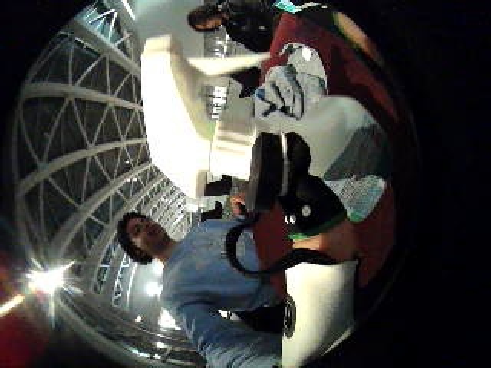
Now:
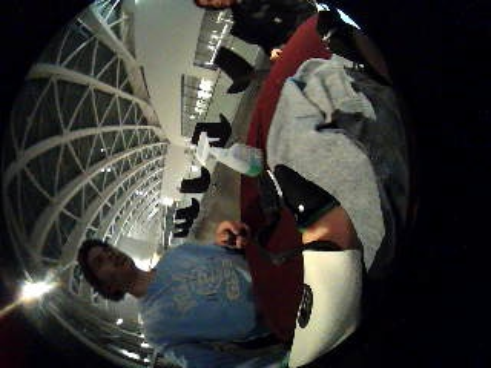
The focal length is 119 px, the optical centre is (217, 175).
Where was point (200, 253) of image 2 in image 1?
[218, 225]
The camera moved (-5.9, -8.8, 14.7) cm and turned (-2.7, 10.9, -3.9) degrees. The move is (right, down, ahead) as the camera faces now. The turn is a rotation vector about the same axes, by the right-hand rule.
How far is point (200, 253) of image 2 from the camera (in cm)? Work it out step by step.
Match in image 1: (218, 225)
Lens distortion: too large to triangulate
Depth by eye ≈ 44.8 cm
